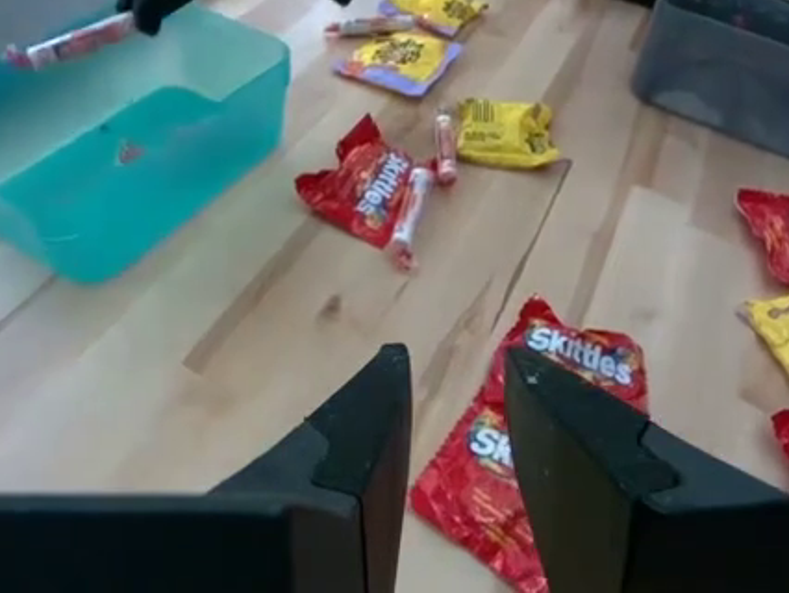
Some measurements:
Operator: What is the depth value of the yellow packet at (504, 139)?
A: 41.2 centimetres B: 75.6 centimetres
Robot: A
Operator: Let me know the depth of the red packet at (352, 193).
A: 11.2 centimetres B: 37.2 centimetres C: 20.4 centimetres D: 67.9 centimetres
Robot: B
Operator: I need the width of the yellow packet at (504, 139).
A: 12.6 centimetres B: 6.5 centimetres
Robot: B
Operator: dist the yellow packet at (504, 139) to the red packet at (352, 193)?
A: 17.3 centimetres B: 11.6 centimetres
Robot: B
